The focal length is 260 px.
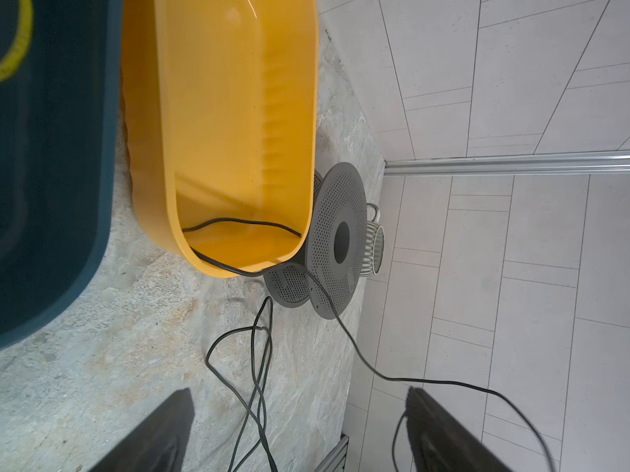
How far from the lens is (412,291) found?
0.73m

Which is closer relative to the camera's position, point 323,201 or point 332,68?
point 323,201

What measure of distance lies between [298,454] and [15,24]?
1.922ft

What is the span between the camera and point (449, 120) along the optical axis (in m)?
0.61

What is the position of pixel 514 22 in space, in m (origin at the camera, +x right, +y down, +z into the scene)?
(0.272, -0.273, 0.398)

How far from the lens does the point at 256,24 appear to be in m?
0.27

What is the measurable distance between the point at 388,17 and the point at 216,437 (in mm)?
570

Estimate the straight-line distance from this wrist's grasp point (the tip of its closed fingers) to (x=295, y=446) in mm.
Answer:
460

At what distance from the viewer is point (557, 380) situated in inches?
22.91

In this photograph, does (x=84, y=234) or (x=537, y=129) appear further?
(x=537, y=129)

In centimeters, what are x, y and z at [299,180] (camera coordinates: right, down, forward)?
(-1.8, -5.2, 27.8)

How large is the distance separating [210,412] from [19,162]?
0.26 m

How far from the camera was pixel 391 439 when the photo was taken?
677 mm

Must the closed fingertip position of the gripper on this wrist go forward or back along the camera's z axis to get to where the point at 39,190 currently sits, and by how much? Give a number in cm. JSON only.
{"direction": "forward", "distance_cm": 3.8}

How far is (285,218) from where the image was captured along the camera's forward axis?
28.3 cm

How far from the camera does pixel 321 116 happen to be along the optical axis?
0.42 metres

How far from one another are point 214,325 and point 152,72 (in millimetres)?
208

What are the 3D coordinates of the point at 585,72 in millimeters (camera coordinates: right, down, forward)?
(414, -234, 450)

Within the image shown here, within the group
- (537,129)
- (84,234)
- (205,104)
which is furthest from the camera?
(537,129)

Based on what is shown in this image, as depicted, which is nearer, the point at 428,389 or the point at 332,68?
the point at 332,68

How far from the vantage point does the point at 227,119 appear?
9.92 inches

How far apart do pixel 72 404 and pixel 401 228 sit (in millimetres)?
751

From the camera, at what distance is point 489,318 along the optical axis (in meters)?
0.65

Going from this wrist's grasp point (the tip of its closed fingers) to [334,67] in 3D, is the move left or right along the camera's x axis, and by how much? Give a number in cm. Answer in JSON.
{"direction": "right", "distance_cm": 3.5}

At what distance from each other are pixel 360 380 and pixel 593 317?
1.745 feet

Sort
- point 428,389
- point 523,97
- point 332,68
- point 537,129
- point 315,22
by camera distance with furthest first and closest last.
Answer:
point 428,389 > point 537,129 > point 523,97 > point 332,68 > point 315,22

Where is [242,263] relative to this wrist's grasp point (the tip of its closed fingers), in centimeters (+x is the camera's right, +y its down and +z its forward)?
(-5.1, -3.5, 11.2)
